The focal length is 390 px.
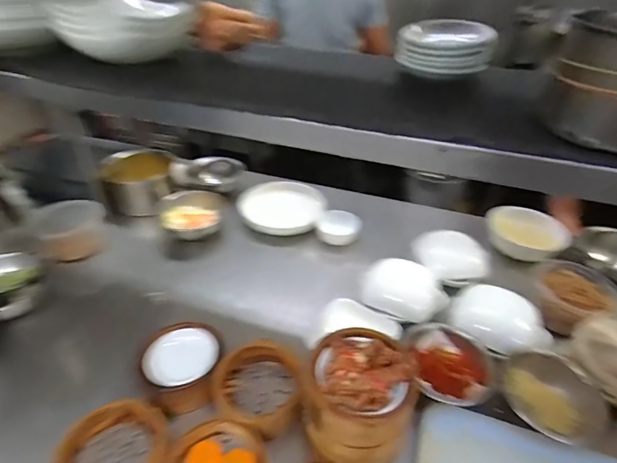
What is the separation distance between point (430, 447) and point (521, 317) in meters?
0.318

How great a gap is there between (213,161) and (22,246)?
53.3cm

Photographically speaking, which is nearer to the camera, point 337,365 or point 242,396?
point 337,365

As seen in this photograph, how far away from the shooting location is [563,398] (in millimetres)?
648

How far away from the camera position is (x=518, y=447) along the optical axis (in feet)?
1.855

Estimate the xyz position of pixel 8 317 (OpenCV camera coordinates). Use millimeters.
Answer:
(-582, 167, 749)

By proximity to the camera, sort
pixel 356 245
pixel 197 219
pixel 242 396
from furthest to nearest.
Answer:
pixel 197 219, pixel 356 245, pixel 242 396

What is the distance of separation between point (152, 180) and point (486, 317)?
2.991 feet

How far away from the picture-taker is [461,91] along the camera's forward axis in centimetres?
49.1

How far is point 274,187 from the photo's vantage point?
107.2cm

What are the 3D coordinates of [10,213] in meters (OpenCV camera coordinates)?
(-0.953, -0.056, 1.235)

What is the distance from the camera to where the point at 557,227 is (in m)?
0.961

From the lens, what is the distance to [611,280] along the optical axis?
2.687 ft

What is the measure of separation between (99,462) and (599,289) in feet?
3.064

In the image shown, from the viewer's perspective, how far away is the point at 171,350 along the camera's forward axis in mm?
659

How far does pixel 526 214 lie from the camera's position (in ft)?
3.343

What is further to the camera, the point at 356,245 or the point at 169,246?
the point at 169,246

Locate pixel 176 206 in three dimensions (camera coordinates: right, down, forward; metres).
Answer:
(-0.346, -0.065, 1.007)

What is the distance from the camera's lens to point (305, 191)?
3.495 ft

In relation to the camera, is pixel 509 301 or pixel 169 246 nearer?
pixel 509 301

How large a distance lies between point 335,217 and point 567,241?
58.8 cm

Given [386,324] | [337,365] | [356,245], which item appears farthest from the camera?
[356,245]

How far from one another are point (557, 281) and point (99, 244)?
3.462 feet
